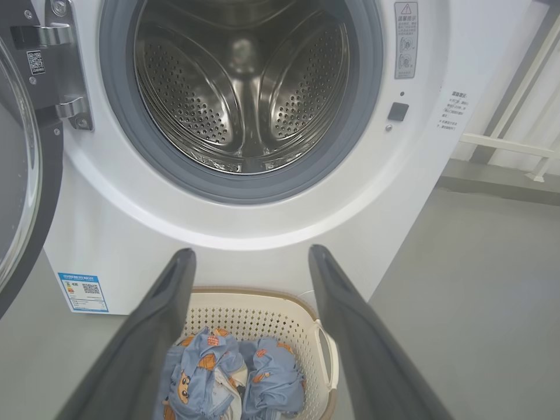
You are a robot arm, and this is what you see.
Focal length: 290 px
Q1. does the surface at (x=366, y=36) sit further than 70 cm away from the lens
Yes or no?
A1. No

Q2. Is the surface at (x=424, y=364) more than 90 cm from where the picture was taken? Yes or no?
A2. No

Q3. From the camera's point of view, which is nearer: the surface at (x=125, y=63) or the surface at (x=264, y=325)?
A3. surface at (x=125, y=63)

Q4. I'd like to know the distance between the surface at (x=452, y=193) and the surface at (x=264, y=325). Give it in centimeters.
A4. 111.3

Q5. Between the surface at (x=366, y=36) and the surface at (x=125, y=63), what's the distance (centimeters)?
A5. 26.8

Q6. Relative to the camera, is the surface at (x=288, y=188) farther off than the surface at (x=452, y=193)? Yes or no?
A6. No

